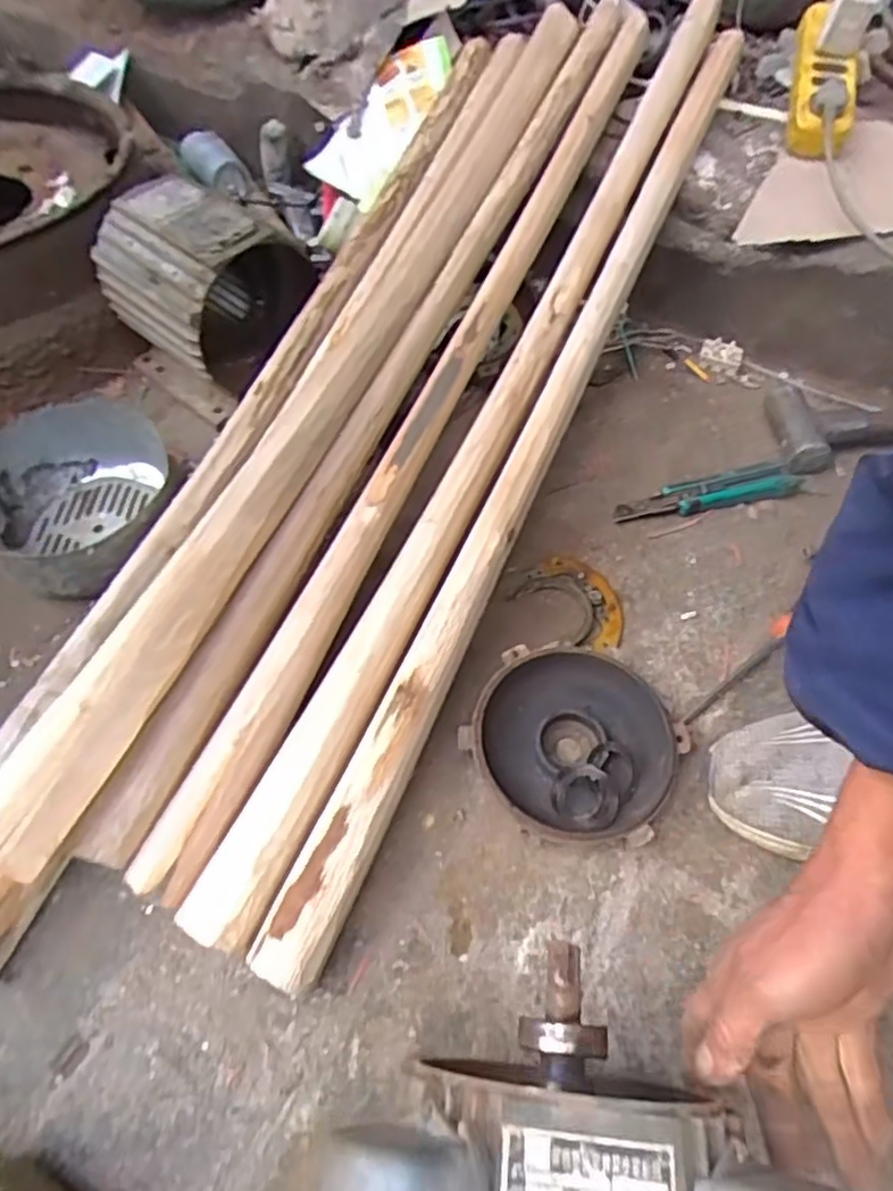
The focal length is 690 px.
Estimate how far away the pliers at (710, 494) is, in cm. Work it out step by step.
Edges: (614, 514), (805, 476)
True size across the view: about 18.8 cm
Size in the image = sqrt((805 - 614)^2 + (514 - 476)^2) = 195 px
Distance = focal length * true size / size in the image = 690 * 18.8 / 195 = 66.5 cm
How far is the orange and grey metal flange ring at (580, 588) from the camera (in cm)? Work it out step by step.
Edges: (523, 574), (622, 641)
True size across the view: about 10.5 cm
Size in the image = sqrt((622 - 523)^2 + (641 - 574)^2) = 120 px
Distance = focal length * true size / size in the image = 690 * 10.5 / 120 = 60.4 cm
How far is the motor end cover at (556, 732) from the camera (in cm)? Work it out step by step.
Edges: (458, 744), (679, 745)
True size across the view: about 16.9 cm
Size in the image = sqrt((679 - 458)^2 + (745 - 744)^2) = 221 px
Distance = focal length * true size / size in the image = 690 * 16.9 / 221 = 52.8 cm
